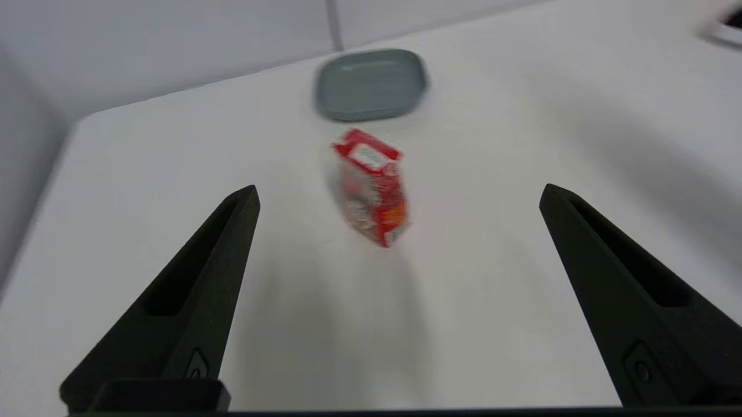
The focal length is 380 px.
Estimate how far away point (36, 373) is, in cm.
27.3
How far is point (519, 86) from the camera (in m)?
0.437
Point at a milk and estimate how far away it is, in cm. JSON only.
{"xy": [371, 186], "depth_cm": 25.8}
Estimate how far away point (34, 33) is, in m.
0.435
